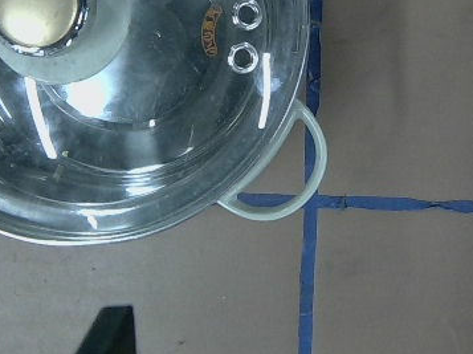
**Which direction, right or left, do you sweep the lid to get it farther from the gripper, as the camera sees it?**
left

**Two claims: the lid is to the left of the pot handle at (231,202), or the lid is to the right of the pot handle, from the camera's view. Which direction appears in the true claim: left or right?**
left

